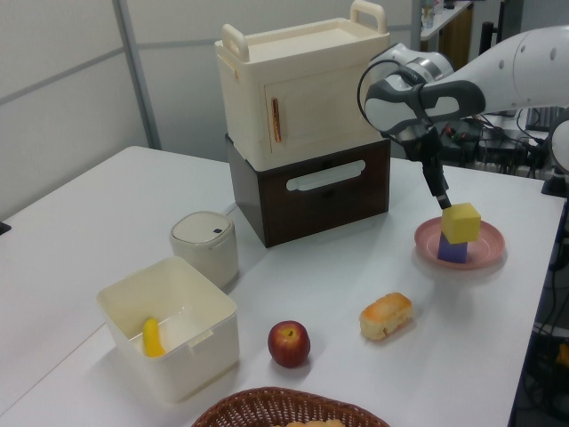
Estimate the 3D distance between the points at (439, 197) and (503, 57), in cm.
39.9
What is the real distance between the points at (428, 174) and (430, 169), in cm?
1.2
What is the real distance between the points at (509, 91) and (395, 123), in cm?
22.0
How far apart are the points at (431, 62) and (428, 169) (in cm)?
21.9
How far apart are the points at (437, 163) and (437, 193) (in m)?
0.070
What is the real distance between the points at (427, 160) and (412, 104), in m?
0.241
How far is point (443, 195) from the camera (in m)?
1.118
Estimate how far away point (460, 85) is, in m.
0.811
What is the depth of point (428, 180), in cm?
109.5
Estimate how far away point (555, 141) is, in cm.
66.8
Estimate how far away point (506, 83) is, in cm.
77.0
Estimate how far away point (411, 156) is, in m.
1.124
